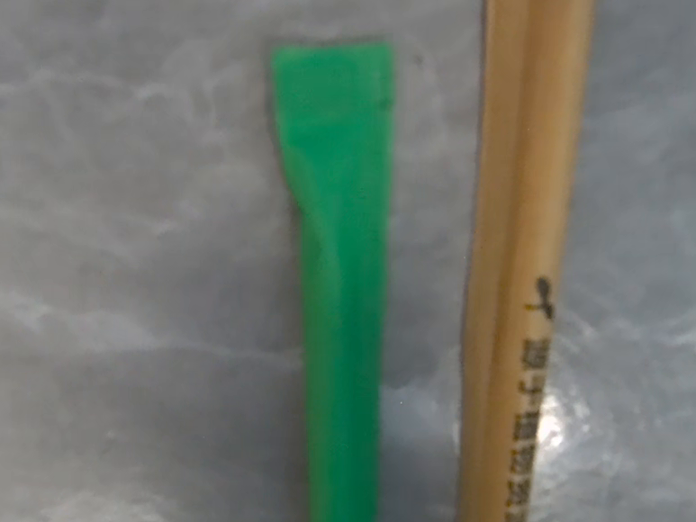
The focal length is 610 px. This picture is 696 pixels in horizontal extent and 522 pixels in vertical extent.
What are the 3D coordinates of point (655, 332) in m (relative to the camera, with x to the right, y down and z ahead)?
(0.042, 0.010, 0.083)

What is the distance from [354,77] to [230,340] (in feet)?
0.114

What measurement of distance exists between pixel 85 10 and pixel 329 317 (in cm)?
4.4

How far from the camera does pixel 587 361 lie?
0.273 feet

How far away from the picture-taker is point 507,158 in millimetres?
77

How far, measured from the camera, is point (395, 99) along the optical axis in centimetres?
7.8

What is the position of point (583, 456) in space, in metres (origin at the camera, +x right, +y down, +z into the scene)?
(0.034, 0.027, 0.085)

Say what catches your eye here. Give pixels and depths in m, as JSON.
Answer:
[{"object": "green straw", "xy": [338, 383], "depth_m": 0.080}, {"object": "tan straw", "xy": [510, 431], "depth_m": 0.081}]

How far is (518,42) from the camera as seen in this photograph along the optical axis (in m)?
0.076

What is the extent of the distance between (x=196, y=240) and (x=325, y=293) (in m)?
0.018

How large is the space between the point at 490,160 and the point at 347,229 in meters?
0.019

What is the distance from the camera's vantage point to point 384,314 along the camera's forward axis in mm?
81

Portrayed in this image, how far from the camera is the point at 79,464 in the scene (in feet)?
0.269

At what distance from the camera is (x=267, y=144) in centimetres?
7.8

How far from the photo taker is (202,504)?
0.083 m
